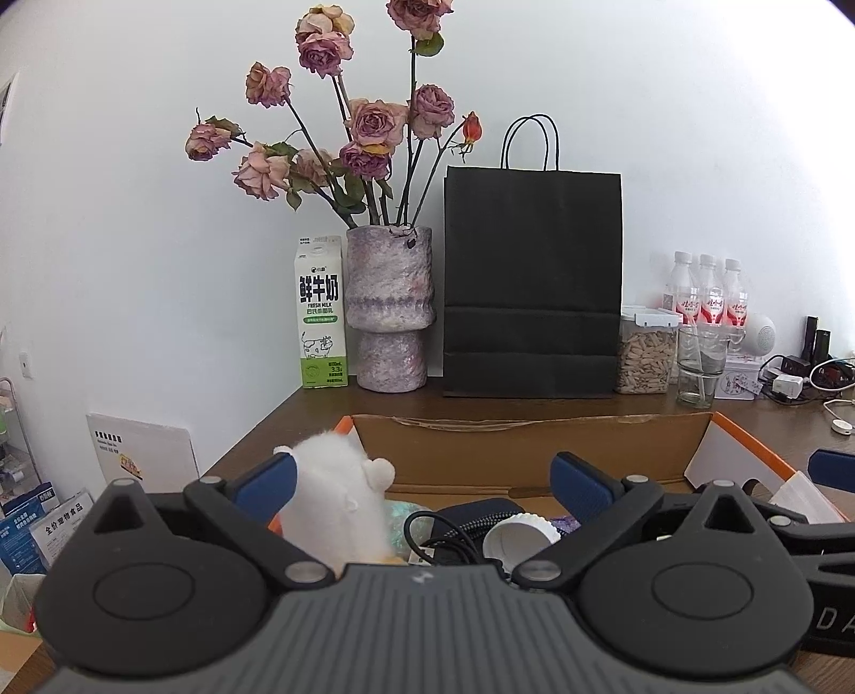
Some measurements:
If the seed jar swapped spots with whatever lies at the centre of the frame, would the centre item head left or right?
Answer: Right
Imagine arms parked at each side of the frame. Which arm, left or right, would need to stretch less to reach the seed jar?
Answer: Right
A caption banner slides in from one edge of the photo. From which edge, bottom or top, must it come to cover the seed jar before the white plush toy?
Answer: Top
